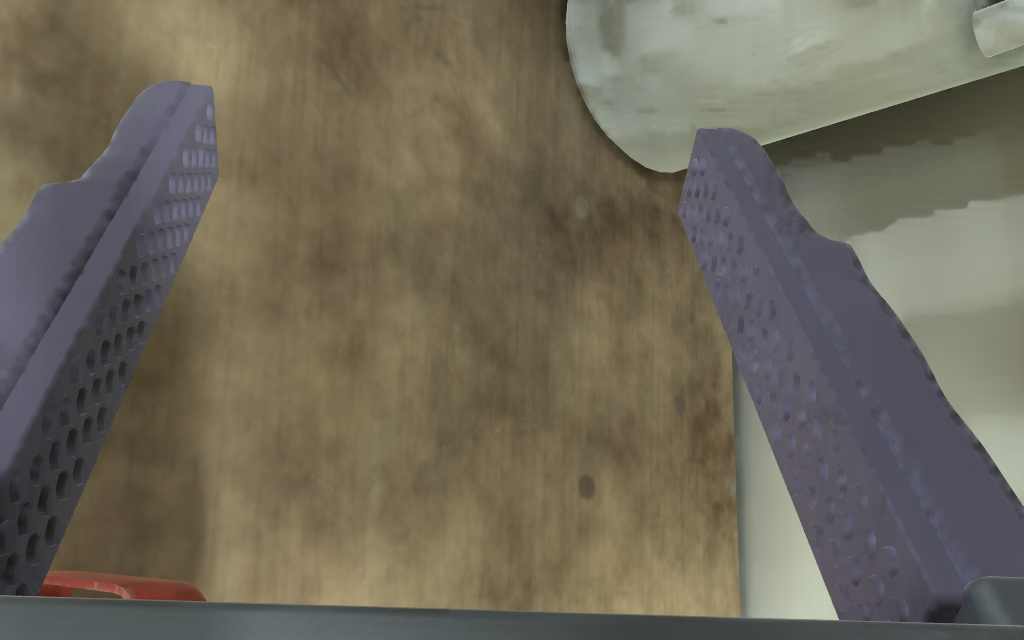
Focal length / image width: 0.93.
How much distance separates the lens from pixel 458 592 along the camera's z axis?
34.7 centimetres

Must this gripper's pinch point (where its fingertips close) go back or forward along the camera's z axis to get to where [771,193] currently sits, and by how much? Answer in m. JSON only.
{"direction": "back", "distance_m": 0.020}

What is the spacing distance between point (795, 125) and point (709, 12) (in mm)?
64

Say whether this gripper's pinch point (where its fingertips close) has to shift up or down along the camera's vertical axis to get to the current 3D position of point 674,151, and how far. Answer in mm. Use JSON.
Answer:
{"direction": "up", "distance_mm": 48}

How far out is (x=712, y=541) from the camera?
46.3 cm

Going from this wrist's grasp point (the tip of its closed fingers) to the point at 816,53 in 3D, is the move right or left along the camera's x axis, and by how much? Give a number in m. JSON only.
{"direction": "right", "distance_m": 0.125}

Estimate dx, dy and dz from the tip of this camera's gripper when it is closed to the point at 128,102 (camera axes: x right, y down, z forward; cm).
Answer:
(-10.5, -3.6, 12.0)

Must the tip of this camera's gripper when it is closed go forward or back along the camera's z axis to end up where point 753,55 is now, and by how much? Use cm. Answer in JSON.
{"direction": "forward", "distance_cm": 21.1}

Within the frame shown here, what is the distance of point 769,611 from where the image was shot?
1.530ft

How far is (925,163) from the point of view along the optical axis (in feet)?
1.469

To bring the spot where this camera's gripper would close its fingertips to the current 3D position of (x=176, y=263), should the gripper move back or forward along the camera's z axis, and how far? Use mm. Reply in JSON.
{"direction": "back", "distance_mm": 29}

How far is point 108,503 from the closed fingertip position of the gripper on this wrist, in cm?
16.3

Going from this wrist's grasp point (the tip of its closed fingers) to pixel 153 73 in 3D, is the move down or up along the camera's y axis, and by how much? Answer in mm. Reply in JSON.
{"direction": "up", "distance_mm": 46}

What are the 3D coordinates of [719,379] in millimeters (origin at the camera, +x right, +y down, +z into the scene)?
(106, 30, 488)

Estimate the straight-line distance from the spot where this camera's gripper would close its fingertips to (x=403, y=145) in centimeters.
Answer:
20.0

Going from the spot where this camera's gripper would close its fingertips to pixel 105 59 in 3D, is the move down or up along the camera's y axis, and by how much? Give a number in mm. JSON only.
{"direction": "up", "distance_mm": 48}

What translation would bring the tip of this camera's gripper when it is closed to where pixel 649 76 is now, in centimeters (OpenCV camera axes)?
(6.8, -7.4, 24.1)

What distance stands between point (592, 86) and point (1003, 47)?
168 mm

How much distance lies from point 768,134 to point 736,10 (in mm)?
65

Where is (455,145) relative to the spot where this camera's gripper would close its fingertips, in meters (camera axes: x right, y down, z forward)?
(-0.013, -0.040, 0.213)
